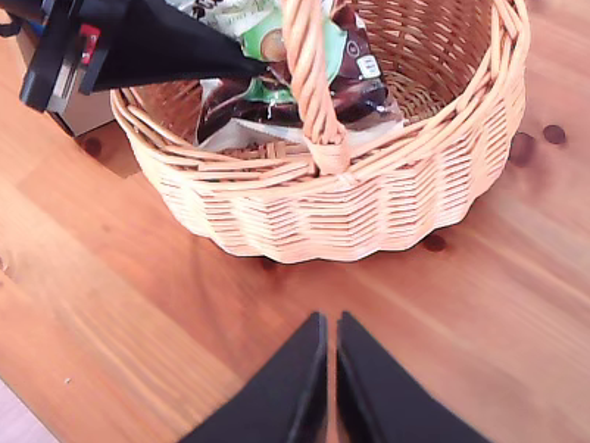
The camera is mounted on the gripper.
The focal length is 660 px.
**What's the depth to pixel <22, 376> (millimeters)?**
Roughly 400 millimeters.

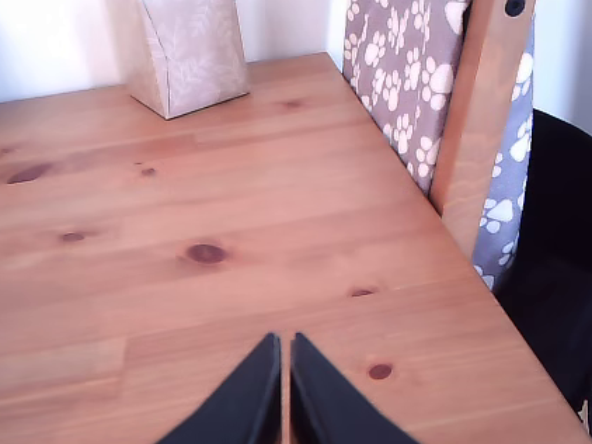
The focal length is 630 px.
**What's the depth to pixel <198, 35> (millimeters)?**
Roughly 607 millimeters.

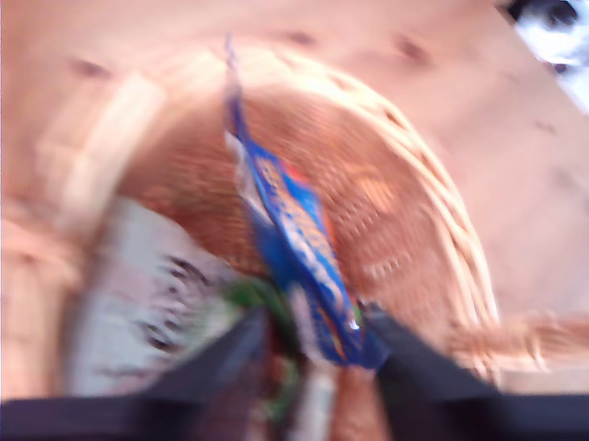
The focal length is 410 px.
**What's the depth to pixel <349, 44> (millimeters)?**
Roughly 361 millimeters.

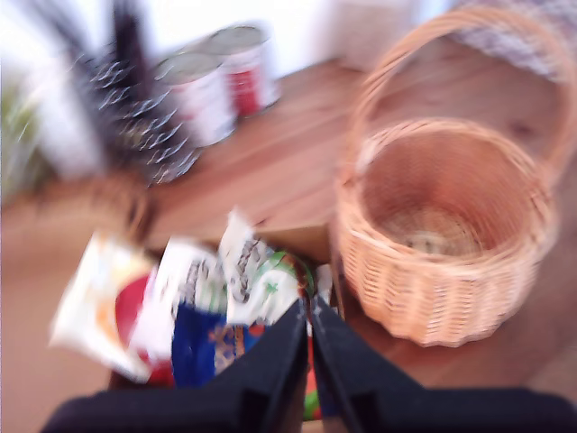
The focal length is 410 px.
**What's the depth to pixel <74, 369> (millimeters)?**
Roughly 358 millimeters.

